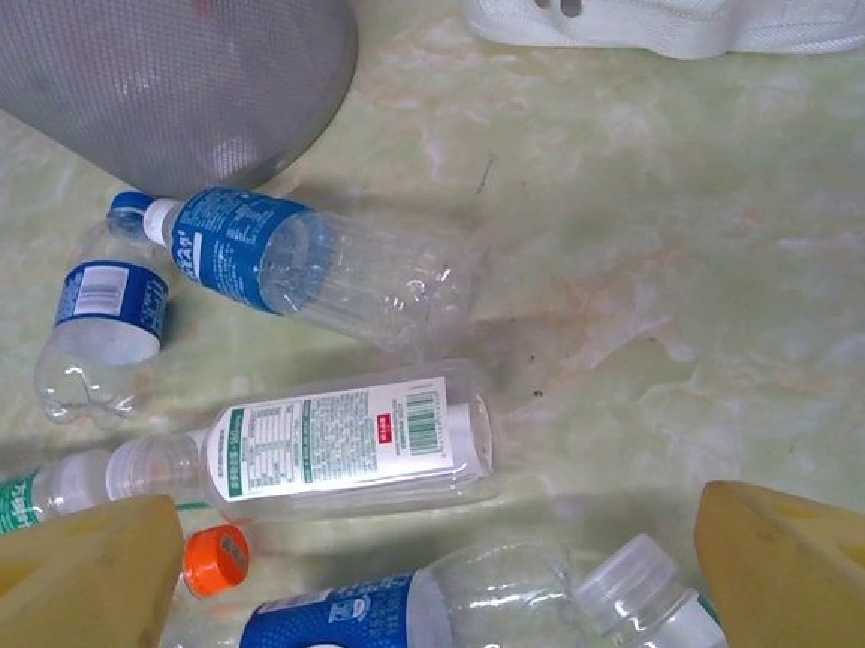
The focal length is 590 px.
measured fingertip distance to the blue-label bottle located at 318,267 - 21 centimeters
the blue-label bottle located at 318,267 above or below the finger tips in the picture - above
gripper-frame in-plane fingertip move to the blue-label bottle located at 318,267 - left by 6 centimeters, down by 4 centimeters
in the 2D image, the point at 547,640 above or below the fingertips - below
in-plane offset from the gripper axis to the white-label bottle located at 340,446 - left by 4 centimeters, down by 9 centimeters
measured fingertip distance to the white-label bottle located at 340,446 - 16 centimeters
